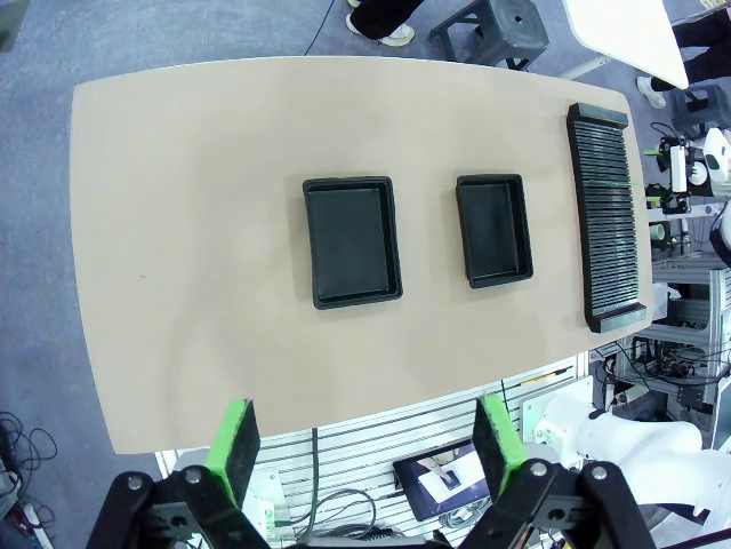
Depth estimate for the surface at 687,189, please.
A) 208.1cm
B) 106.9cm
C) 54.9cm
C
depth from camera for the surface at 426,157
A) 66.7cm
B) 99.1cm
A
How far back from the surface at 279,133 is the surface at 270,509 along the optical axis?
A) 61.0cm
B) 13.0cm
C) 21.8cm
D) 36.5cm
B
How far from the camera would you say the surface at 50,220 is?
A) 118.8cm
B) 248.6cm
A
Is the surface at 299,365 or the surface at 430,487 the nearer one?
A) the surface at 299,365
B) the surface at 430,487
A
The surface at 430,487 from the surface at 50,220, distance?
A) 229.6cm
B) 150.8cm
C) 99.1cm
B
